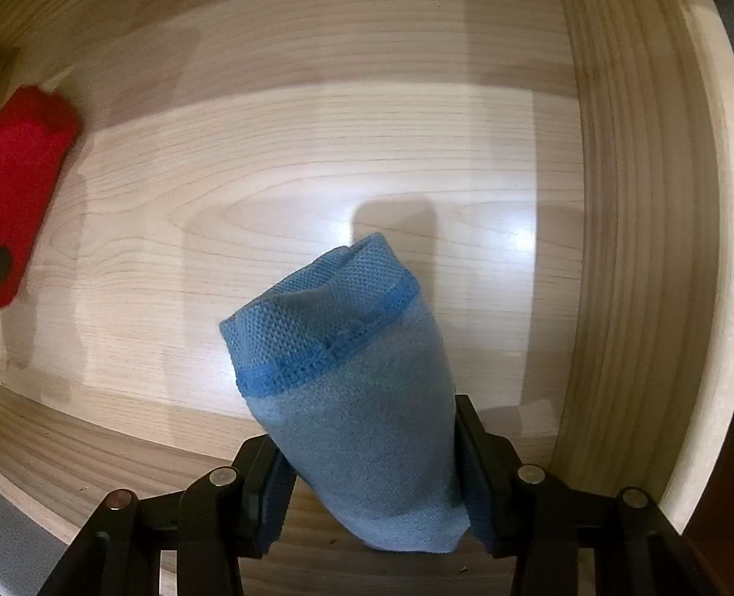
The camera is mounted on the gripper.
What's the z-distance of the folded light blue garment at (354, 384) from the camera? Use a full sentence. From the viewpoint of this photo, the folded light blue garment at (354, 384) is 3.2 inches away.
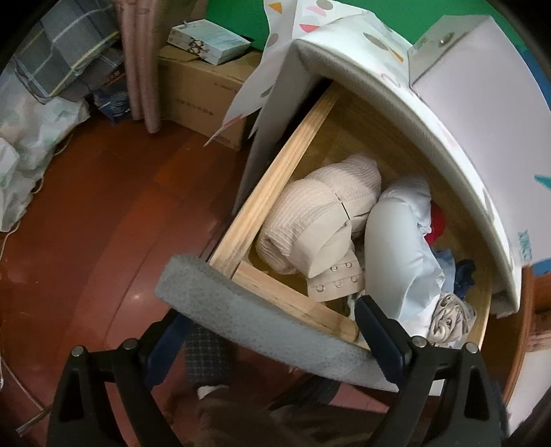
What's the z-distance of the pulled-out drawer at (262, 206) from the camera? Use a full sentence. From the viewpoint of this photo, the pulled-out drawer at (262, 206) is 4.7 inches away.
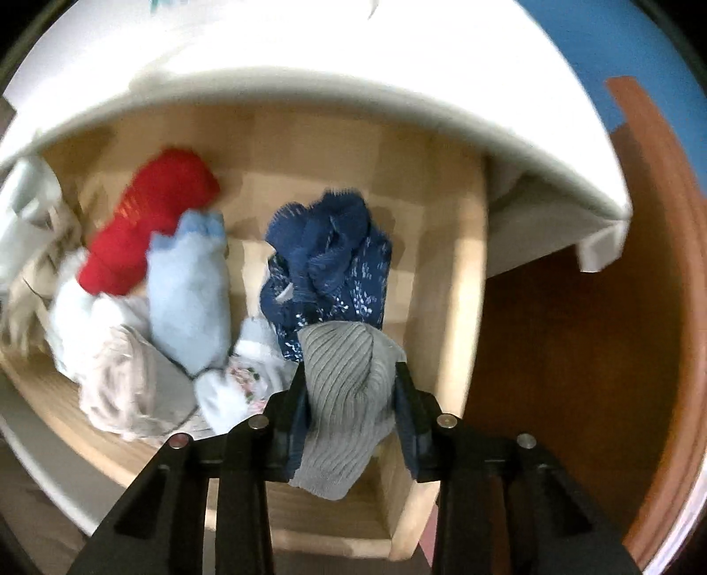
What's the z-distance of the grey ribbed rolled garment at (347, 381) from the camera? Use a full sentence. From the viewpoint of this photo, the grey ribbed rolled garment at (347, 381) is 4.0 inches away.
